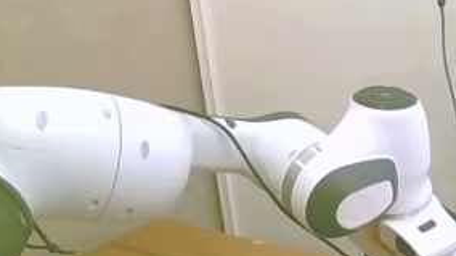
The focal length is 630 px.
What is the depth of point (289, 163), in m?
0.664
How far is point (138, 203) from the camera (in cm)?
50.0
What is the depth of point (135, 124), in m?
0.493
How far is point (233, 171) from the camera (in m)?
0.700
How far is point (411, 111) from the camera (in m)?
0.650
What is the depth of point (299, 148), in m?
0.668
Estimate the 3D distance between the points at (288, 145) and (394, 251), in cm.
20.2
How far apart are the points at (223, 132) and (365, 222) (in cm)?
17.4
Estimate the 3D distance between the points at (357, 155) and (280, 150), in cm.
8.9
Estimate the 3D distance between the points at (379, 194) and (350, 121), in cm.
8.0
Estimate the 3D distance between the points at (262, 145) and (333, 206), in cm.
12.2
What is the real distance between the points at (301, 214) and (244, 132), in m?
0.112
